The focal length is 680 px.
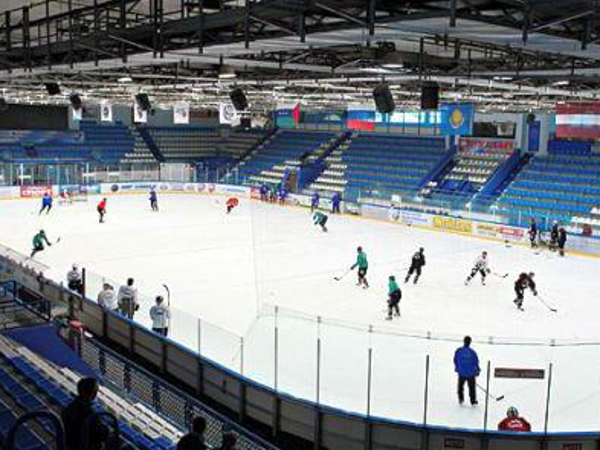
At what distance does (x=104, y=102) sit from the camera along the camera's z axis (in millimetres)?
37750

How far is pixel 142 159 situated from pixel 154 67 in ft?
135

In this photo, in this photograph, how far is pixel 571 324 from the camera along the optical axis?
56.2ft

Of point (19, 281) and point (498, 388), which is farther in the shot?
point (19, 281)

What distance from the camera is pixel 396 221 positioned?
36715 mm

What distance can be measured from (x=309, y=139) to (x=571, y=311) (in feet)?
128

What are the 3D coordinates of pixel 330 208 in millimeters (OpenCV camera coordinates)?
(1868, -1007, 40732)

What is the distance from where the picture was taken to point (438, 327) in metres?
16.7

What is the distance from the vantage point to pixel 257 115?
45791 mm

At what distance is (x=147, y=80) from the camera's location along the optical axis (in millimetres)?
23661

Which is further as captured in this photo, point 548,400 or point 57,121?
point 57,121

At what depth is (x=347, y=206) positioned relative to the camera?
130 ft

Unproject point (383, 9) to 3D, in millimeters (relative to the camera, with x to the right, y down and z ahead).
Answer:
(991, -2528, 7918)

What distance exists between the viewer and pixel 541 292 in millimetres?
20643

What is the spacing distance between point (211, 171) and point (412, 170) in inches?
788

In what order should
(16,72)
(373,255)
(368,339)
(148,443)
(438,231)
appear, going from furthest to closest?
1. (438,231)
2. (373,255)
3. (16,72)
4. (368,339)
5. (148,443)

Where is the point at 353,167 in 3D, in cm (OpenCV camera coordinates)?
(378, -406, 4755)

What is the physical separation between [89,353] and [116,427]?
31.5ft

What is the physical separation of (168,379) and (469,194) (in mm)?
28223

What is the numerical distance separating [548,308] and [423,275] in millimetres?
5415

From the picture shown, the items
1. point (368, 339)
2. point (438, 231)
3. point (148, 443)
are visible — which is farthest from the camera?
point (438, 231)

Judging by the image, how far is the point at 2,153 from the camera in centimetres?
5238

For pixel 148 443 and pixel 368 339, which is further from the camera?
pixel 368 339
